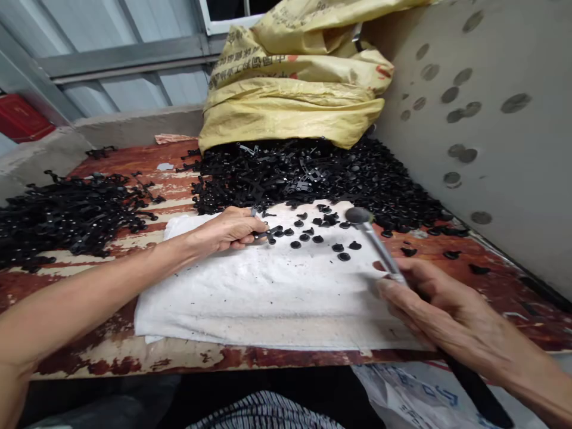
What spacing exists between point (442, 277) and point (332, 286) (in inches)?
4.27

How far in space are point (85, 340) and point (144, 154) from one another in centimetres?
68.0

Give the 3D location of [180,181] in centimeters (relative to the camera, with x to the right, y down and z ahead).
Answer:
(-28.4, -11.8, 45.2)

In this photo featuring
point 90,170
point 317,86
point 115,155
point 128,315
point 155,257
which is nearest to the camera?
point 155,257

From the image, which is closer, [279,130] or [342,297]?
[342,297]

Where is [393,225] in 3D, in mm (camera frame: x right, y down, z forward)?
(174, 24, 361)

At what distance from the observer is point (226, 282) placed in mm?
248

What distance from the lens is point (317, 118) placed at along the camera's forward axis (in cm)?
39.0

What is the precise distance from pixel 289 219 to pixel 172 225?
220mm

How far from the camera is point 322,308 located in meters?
0.238

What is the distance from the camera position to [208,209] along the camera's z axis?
0.347 meters

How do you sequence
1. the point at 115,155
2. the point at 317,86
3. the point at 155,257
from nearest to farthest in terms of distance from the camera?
1. the point at 155,257
2. the point at 317,86
3. the point at 115,155

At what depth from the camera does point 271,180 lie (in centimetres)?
35.8

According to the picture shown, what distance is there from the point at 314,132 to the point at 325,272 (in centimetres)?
34.2

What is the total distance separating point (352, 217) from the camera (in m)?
0.216

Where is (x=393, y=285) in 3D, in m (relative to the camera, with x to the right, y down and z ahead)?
(0.101, 0.092, 0.209)

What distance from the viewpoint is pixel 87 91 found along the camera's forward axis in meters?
0.523

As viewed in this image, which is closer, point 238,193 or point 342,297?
point 342,297

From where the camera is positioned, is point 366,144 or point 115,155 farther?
point 115,155

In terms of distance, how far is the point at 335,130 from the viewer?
0.407 meters

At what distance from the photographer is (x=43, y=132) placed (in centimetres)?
44.6

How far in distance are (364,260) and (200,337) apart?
253 millimetres

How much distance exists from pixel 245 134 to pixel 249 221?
0.304 metres
